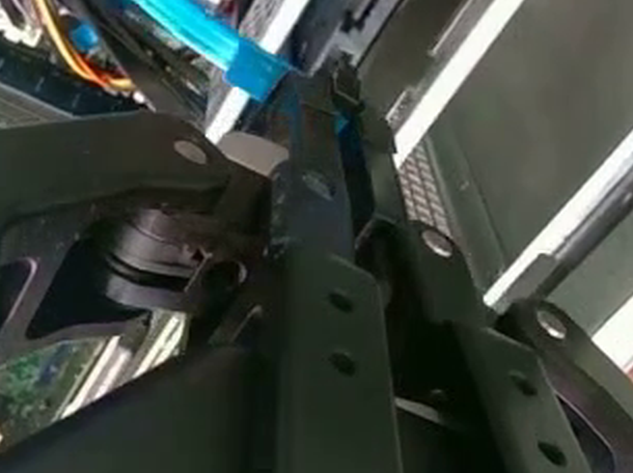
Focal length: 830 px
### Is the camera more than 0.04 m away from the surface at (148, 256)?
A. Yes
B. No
A

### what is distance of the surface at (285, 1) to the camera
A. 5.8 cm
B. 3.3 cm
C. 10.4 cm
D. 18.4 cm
D

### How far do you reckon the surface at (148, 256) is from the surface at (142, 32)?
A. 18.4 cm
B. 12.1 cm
A

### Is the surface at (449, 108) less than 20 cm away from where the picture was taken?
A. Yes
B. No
B

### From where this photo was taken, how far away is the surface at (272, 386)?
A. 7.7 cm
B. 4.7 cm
A

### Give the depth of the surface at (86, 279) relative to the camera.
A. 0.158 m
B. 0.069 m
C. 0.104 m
C

